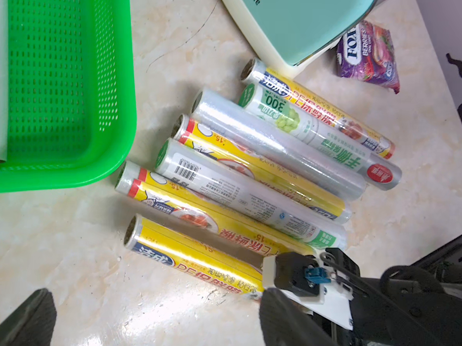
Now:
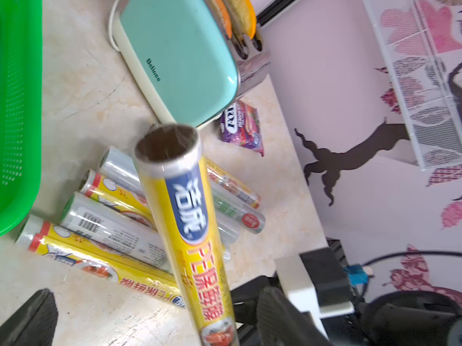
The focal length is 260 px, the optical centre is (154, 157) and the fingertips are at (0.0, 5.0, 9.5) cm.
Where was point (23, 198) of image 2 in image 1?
[120, 143]
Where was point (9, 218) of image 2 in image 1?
[109, 162]
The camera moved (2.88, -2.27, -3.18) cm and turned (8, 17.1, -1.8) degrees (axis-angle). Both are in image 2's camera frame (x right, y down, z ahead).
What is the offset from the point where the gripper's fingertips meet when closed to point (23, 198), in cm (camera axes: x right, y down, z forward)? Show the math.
Same point in image 1: (120, 143)
Lens distortion: small, but non-square pixels can throw off triangulation
Depth ≈ 27.5 cm
Right of the camera ≈ -13.8 cm
Down from the camera ≈ 4.0 cm
Offset = (right, down, depth) - fingertips = (-13.8, 4.0, 27.5) - (0.0, 5.0, 9.5) = (-13.8, -1.0, 18.0) cm
If I closed now, would that point be between the fingertips? no
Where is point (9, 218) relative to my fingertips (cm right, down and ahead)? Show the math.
Same point in image 1: (109, 162)
Lens distortion: small, but non-square pixels can throw off triangulation
Depth ≈ 26.2 cm
Right of the camera ≈ -14.6 cm
Down from the camera ≈ 5.7 cm
Offset = (right, down, depth) - fingertips = (-14.6, 5.7, 26.2) - (0.0, 5.0, 9.5) = (-14.6, 0.7, 16.7) cm
If I closed now, would that point be between the fingertips? no
